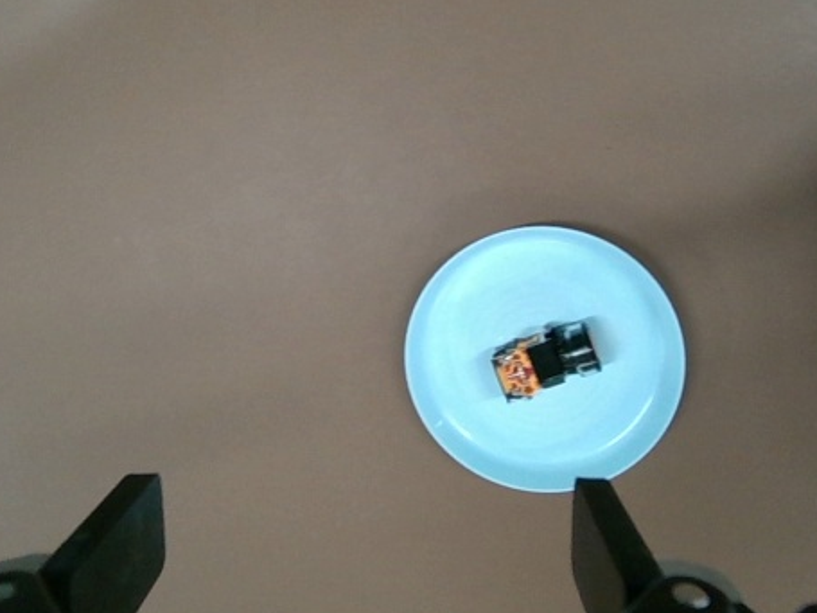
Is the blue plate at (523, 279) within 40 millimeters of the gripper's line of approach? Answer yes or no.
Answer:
no
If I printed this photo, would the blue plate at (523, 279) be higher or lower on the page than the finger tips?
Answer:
higher
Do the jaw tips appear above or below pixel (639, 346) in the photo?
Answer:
below
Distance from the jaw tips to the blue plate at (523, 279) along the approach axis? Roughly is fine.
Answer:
31 centimeters
